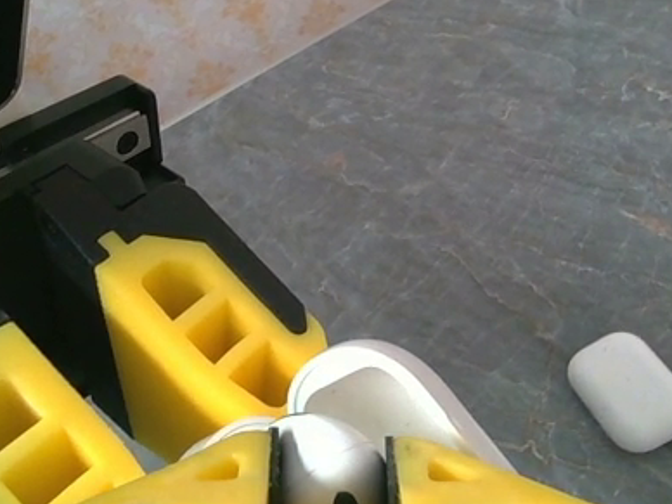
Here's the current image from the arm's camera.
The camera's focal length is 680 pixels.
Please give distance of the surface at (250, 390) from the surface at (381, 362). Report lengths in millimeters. approx. 34 millimeters
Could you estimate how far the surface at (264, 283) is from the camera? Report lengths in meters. approx. 0.127 meters
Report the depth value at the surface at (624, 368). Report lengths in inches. approx. 13.5 inches
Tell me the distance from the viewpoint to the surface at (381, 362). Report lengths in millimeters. approx. 95 millimeters
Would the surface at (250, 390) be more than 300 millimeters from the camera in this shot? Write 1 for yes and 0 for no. 0
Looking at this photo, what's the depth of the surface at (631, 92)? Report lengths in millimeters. approx. 494 millimeters
